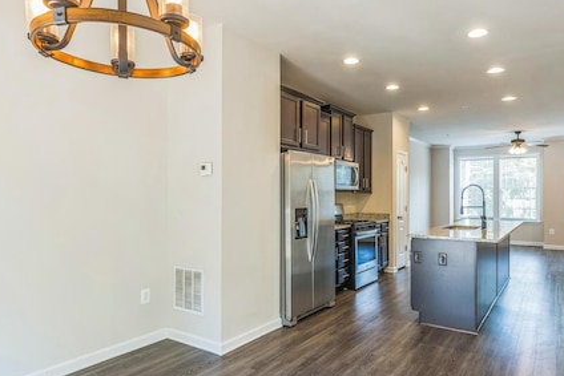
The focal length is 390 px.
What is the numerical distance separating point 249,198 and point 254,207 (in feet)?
0.37

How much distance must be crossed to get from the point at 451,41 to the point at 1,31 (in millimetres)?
3528

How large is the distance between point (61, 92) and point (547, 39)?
4.08 m

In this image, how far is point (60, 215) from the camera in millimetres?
2991

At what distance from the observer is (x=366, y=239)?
19.1ft

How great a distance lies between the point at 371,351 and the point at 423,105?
406 centimetres

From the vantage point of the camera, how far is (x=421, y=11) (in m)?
3.00

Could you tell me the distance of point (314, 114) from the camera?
4989mm

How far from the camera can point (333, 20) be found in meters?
3.19

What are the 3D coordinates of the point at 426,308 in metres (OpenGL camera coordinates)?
(1.50, -1.25, -3.99)

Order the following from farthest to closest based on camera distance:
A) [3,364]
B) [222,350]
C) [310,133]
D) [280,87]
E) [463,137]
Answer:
[463,137] → [310,133] → [280,87] → [222,350] → [3,364]

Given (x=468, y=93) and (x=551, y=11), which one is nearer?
(x=551, y=11)

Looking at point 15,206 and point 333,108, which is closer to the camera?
point 15,206

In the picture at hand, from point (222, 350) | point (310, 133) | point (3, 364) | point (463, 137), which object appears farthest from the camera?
point (463, 137)

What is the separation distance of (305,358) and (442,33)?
301cm

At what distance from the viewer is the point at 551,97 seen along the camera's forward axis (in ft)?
17.7

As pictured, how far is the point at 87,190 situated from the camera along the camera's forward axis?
316cm

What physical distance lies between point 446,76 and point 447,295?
250 centimetres

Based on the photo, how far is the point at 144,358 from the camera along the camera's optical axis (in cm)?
330

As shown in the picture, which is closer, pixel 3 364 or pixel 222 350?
pixel 3 364

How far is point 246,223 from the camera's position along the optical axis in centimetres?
363

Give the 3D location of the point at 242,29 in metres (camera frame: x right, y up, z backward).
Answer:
(-0.33, 1.37, -3.45)

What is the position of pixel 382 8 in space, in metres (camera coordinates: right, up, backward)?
(0.77, 1.36, -2.98)
